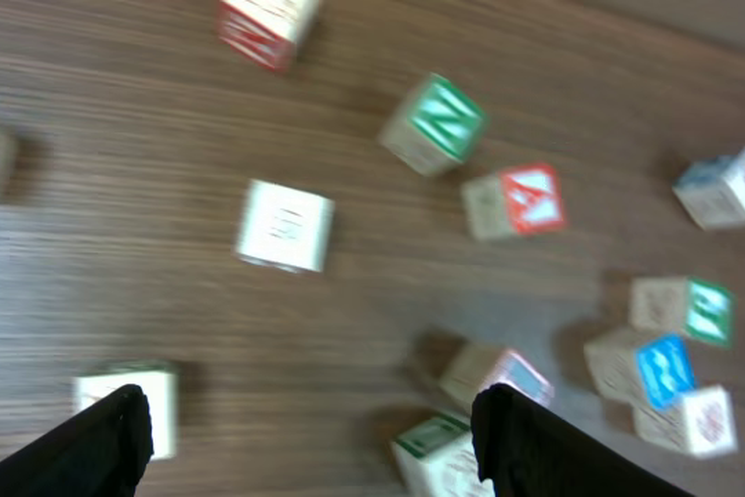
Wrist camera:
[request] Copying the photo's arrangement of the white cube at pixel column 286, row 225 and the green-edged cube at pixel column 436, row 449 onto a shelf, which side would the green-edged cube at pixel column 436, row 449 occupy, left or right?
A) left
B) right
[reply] B
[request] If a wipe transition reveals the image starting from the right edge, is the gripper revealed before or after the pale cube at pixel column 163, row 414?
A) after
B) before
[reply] B
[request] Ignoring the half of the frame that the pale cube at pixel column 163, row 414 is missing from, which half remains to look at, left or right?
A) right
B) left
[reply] B
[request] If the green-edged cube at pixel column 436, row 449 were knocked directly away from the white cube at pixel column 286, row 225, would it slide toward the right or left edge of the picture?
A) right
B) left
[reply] A
